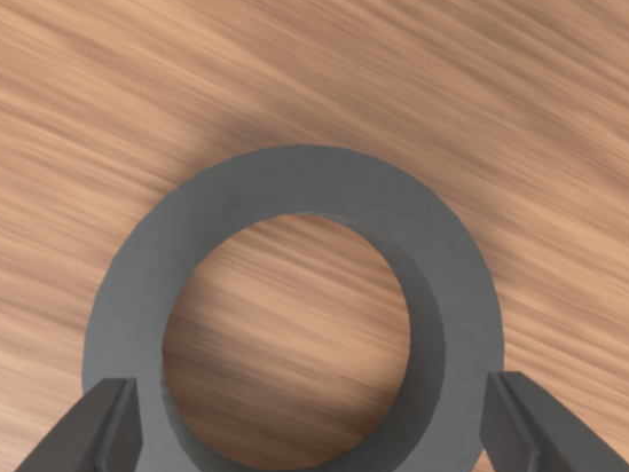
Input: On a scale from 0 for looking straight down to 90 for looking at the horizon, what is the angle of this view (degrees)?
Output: 14
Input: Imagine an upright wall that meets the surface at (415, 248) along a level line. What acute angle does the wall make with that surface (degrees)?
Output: 90
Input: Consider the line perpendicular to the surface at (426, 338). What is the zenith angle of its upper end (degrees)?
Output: 90
